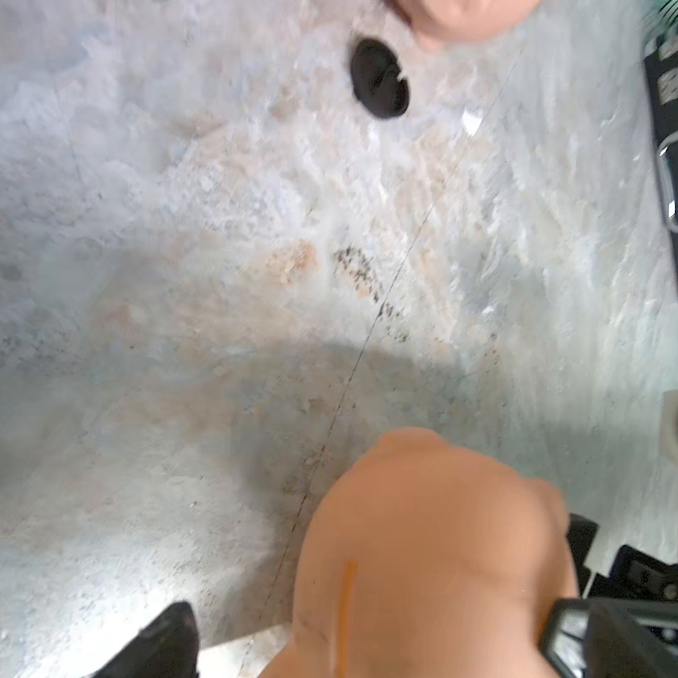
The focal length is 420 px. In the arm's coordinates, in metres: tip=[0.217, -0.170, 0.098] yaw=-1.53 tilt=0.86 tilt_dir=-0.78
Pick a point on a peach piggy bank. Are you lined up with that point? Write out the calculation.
Peach piggy bank: pixel (433, 570)
Spot straight below the gripper: (238, 527)
Offset right in the picture ≈ 0.027 m
Offset up in the picture ≈ 0.000 m
Picture right, in the arm's axes = (cos(yaw), sin(yaw)) = (cos(-1.53), sin(-1.53)) = (0.041, -0.999)
Picture up, in the arm's axes = (-sin(yaw), cos(yaw)) = (0.999, 0.041)
Move = offset right × picture right + offset up × picture up = 0.027 × (0.041, -0.999) + 0.000 × (0.999, 0.041) = (0.001, -0.027) m
New position = tip + move = (0.217, -0.170) + (0.001, -0.027) = (0.218, -0.197) m
Distance to move = √(0.001² + (-0.027)²) = 0.027 m
Lined up (within 0.02 m)? 0.027 ≥ 0.02, so no
